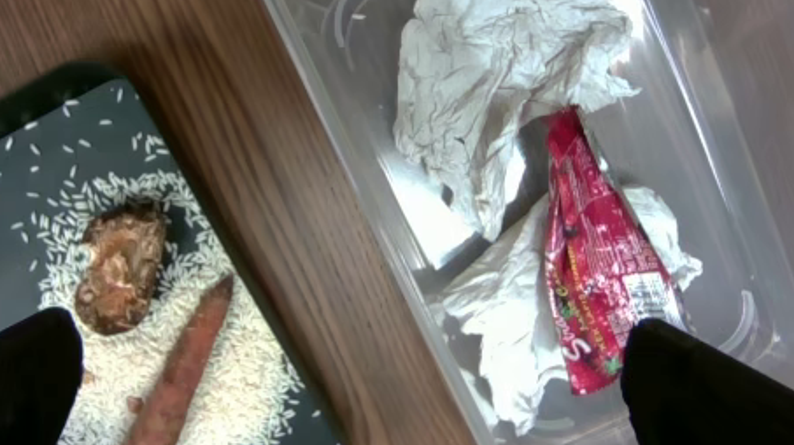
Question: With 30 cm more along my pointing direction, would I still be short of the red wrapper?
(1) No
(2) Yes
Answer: (1)

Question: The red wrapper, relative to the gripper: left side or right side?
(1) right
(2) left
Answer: (1)

